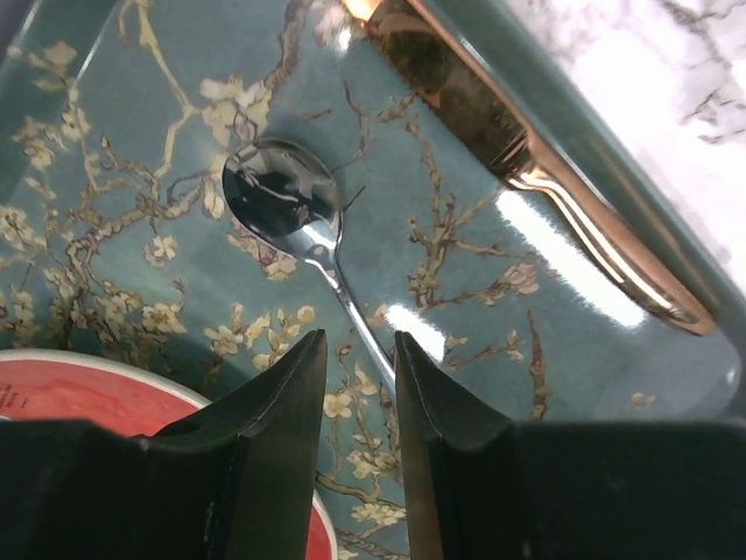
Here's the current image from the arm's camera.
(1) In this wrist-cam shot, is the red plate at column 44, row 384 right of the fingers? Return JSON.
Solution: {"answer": false}
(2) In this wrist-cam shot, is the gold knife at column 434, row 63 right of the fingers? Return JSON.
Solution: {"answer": true}
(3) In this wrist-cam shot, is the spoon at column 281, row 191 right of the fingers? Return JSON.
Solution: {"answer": false}
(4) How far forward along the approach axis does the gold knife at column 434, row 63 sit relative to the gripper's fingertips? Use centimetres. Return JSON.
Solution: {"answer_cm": 6.4}
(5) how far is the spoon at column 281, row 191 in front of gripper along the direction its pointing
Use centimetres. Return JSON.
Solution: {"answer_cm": 3.9}
